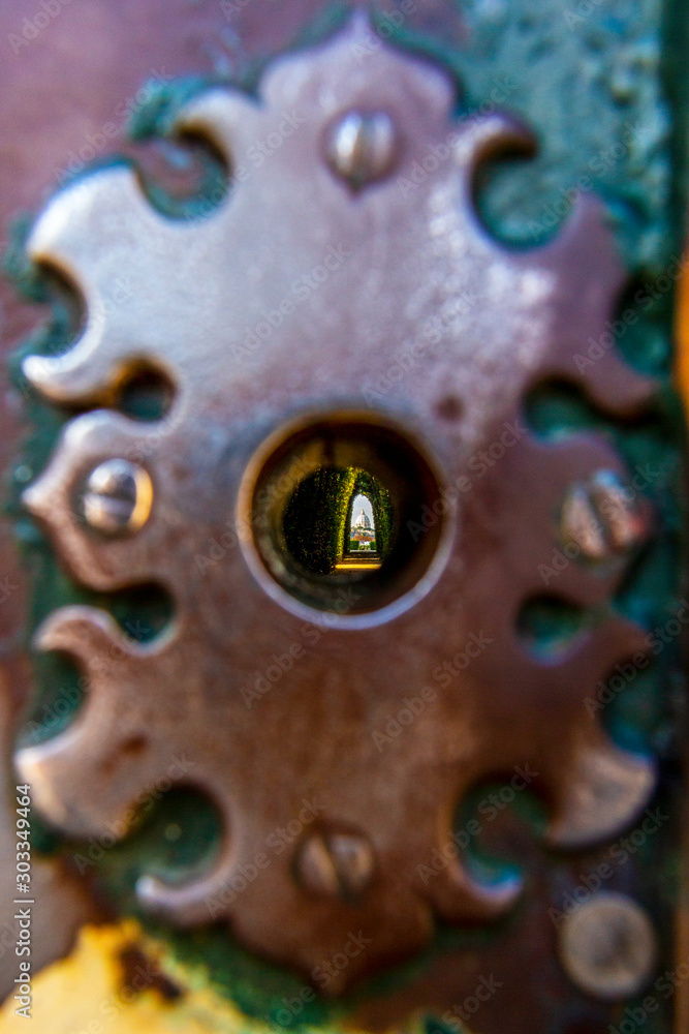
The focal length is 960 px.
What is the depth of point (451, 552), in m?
0.09
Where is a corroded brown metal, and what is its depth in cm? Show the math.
Pixel: (205, 477)
Opposite edges: (320, 50), (349, 983)
Size in the image = √((349 - 320)² + (983 - 50)²) = 933 px
Actual size ≈ 8.9 cm
Distance = focal length × actual size / size in the image = 960 × 8.9 / 933 = 9.2 cm
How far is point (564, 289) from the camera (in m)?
0.09
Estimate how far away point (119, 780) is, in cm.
9.2
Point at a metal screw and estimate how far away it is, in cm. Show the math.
Pixel: (608, 946)
Opposite edges: (597, 893), (619, 999)
Size in the image = √((619 - 597)² + (999 - 893)²) = 108 px
Actual size ≈ 1.0 cm
Distance = focal length × actual size / size in the image = 960 × 1.0 / 108 = 8.9 cm
